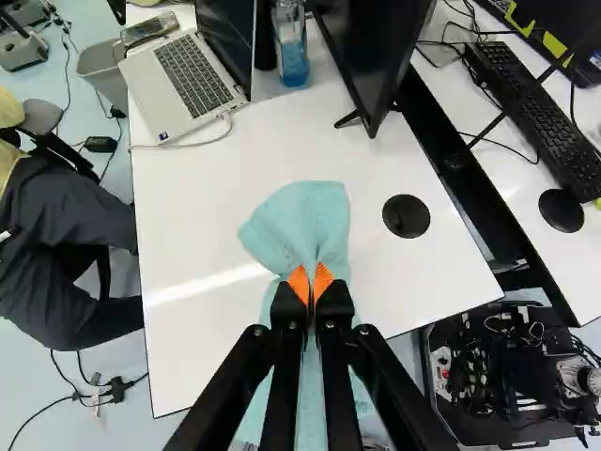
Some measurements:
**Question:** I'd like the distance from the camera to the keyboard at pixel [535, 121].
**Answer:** ~0.447 meters

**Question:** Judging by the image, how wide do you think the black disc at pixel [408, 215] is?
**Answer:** ~0.090 meters

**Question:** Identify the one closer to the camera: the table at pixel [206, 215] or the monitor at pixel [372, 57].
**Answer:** The monitor

